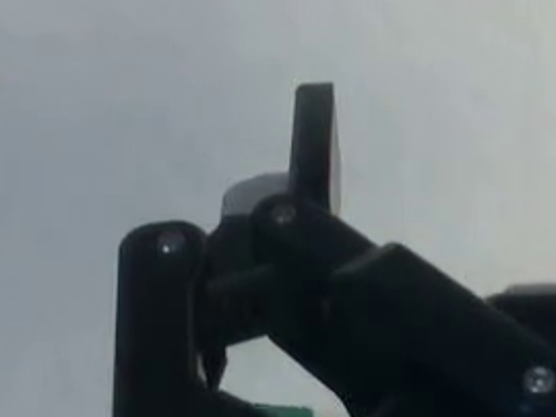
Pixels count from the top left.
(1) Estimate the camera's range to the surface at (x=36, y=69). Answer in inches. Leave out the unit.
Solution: 19.3
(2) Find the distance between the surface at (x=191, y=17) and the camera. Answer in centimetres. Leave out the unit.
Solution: 47.1
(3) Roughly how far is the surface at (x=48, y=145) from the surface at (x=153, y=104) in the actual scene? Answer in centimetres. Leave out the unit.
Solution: 4.7
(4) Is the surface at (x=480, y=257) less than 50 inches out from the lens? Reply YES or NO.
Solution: YES
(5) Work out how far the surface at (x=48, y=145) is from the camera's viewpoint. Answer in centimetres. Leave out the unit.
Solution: 50.8
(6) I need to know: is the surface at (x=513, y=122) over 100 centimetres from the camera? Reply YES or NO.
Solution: NO
